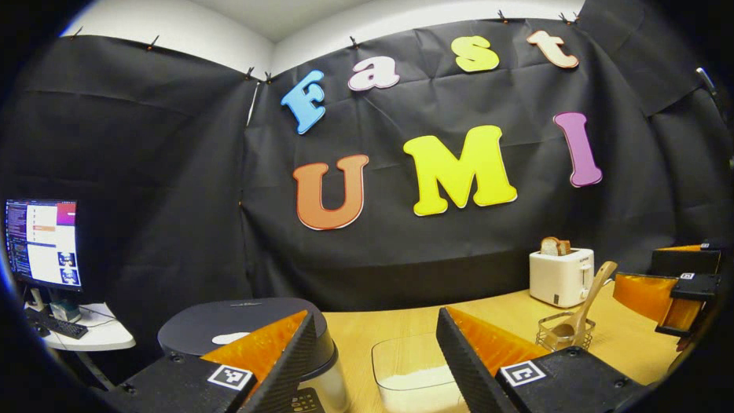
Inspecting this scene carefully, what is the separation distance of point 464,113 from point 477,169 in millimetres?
216

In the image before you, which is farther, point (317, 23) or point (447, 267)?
point (317, 23)

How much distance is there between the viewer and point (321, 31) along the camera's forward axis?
122.2 centimetres

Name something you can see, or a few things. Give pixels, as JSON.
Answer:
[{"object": "cooker", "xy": [302, 402]}]

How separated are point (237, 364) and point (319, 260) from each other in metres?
0.761

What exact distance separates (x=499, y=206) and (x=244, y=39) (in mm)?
1882

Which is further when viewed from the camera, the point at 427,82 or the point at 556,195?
the point at 427,82

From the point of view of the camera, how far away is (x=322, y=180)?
887 mm

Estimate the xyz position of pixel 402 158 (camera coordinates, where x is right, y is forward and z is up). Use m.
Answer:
(0.114, 0.781, 0.173)

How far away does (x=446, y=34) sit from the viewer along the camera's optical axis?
0.745 metres

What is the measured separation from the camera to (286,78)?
3.459 feet

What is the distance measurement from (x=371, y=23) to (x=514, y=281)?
1563mm

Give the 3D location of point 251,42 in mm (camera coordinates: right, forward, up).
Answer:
(-819, 1245, 1290)

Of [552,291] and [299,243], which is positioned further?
[299,243]

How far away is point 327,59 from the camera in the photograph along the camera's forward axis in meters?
0.971

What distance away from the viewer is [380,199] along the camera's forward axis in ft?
2.610

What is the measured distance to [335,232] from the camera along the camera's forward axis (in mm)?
824

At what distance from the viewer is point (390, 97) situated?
81.7 cm
